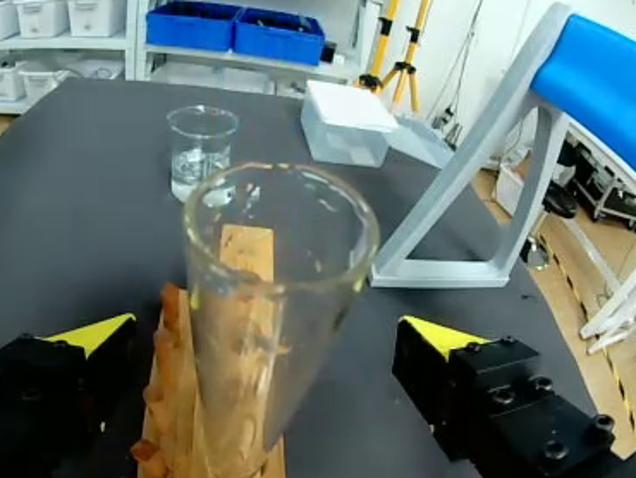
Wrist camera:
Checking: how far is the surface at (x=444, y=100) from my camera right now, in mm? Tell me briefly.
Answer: Looking through the camera, the surface at (x=444, y=100) is about 2379 mm away.
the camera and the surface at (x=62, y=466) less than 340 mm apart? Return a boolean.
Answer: true
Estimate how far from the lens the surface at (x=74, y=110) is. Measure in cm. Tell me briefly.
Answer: From the viewpoint of this photo, the surface at (x=74, y=110) is 42.1 cm away.
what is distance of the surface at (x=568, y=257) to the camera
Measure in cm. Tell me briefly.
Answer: The surface at (x=568, y=257) appears at a camera distance of 193.8 cm.
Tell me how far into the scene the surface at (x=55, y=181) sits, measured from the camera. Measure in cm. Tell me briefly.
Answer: Measured from the camera, the surface at (x=55, y=181) is 31.0 cm away.
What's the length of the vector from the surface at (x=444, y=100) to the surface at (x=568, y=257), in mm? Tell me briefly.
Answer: The Euclidean distance from the surface at (x=444, y=100) to the surface at (x=568, y=257) measures 1395 mm.
